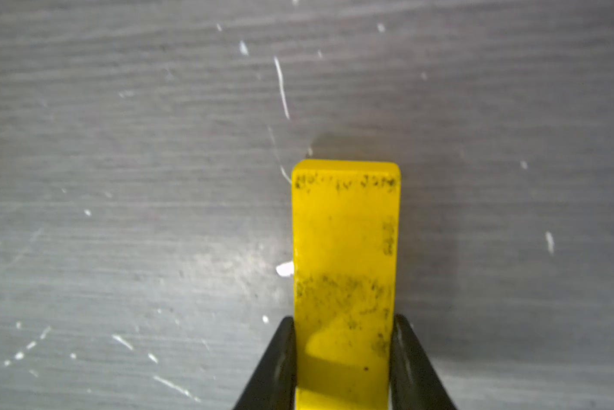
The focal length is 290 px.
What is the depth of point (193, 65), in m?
0.092
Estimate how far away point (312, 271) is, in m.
0.082
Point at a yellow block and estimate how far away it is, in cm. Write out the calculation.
Position in the image: (346, 195)
Endpoints: (295, 290), (394, 290)
Span in pixels = 394 - 295 = 99 px
True span ≈ 2.8 cm
Depth = focal length · true span / span in pixels = 290 · 2.8 / 99 = 8.2 cm
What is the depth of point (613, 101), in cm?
7.9
